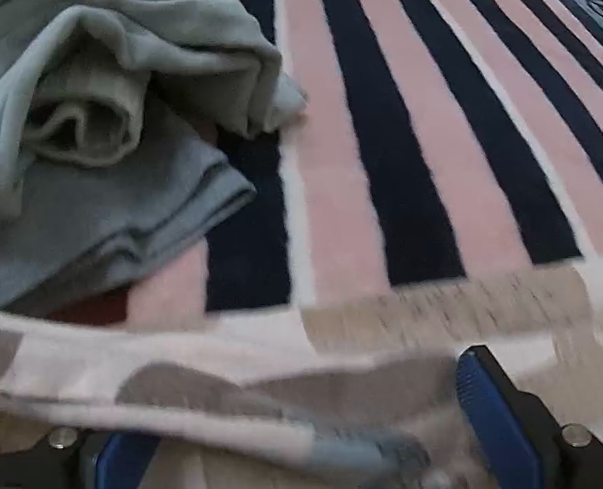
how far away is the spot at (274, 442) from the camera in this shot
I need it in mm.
Roughly 108 mm from the viewpoint.
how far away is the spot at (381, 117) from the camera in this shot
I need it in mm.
Roughly 218 mm from the viewpoint.
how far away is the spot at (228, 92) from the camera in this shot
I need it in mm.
Roughly 185 mm from the viewpoint.
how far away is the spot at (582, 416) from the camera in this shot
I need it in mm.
Roughly 116 mm from the viewpoint.
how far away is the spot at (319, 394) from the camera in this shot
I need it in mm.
Roughly 121 mm from the viewpoint.
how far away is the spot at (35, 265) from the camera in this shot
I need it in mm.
Roughly 135 mm from the viewpoint.
